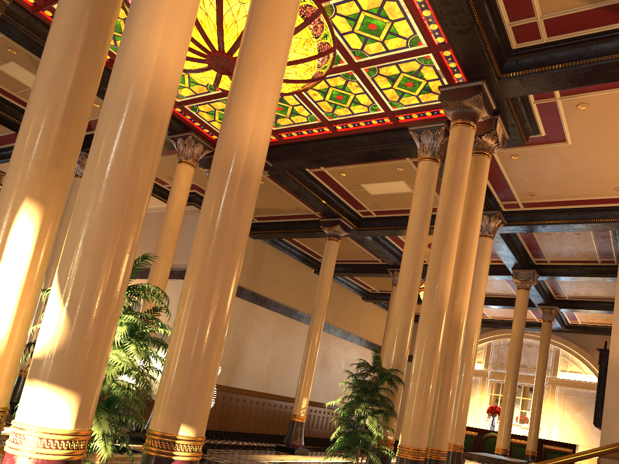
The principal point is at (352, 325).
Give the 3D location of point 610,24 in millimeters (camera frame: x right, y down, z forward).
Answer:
(3026, -3574, 6234)

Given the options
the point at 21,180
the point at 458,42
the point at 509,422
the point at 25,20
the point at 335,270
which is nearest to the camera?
the point at 21,180

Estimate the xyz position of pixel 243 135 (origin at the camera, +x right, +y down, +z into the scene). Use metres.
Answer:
(-0.74, -1.29, 3.54)

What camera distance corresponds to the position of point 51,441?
254cm

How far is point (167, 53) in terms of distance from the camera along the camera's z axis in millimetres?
2913

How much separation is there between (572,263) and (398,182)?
6.19 meters

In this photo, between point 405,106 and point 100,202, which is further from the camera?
point 405,106

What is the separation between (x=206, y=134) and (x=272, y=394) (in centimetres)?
939

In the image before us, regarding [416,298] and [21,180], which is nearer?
[21,180]

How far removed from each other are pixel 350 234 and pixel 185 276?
11086 mm

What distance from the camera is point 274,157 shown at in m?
10.7

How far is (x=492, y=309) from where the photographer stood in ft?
70.6

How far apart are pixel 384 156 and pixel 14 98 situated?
24.9 feet

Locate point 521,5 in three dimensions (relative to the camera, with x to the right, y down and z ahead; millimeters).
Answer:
(1949, -3765, 6172)

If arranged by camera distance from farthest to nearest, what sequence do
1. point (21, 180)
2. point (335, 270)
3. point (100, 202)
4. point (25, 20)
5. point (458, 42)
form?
point (335, 270) > point (25, 20) > point (458, 42) > point (21, 180) > point (100, 202)

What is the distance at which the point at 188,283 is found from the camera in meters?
3.40

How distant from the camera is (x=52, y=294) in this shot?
2.66m

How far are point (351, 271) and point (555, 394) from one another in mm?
10386

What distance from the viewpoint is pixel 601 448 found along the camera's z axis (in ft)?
13.0

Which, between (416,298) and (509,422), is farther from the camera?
(509,422)

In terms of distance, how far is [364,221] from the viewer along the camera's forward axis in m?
13.8

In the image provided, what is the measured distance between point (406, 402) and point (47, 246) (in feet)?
15.2

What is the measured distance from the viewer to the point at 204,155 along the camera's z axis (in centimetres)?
1046
